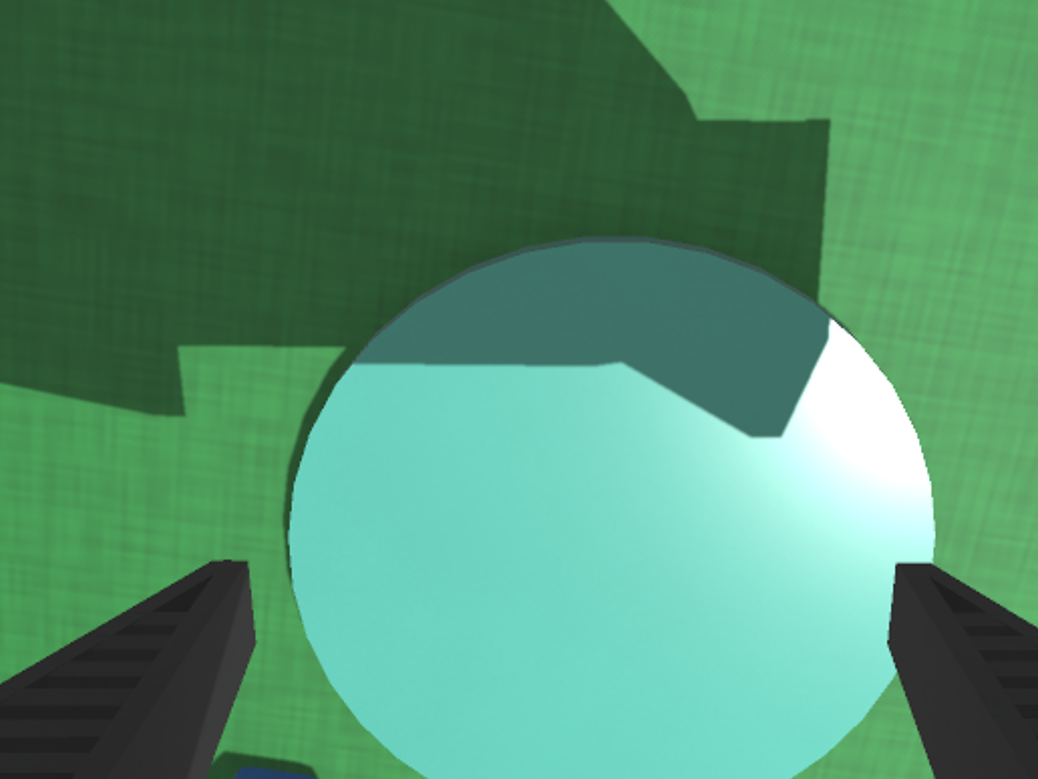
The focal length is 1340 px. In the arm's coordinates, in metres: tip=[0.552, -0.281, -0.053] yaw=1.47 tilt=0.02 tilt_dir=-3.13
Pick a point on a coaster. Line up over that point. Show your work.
Coaster: at (608, 532)
Going straight down, the gripper lands at: (576, 475)
Offset right in the image ≈ 0.005 m
Offset up in the image ≈ -0.010 m
Image right, in the arm's axes = (cos(yaw), sin(yaw)) = (cos(1.47), sin(1.47)) = (0.101, 0.995)
Image up, in the arm's axes = (-sin(yaw), cos(yaw)) = (-0.995, 0.101)
Move = offset right × image right + offset up × image up = 0.005 × (0.101, 0.995) + (-0.010) × (-0.995, 0.101) = (0.010, 0.004) m
New position = tip + move = (0.552, -0.281) + (0.010, 0.004) = (0.562, -0.277) m
Length of the move = √(0.010² + 0.004²) = 0.011 m
Lined up to begin with (within 0.02 m)? 0.011 < 0.02, so yes
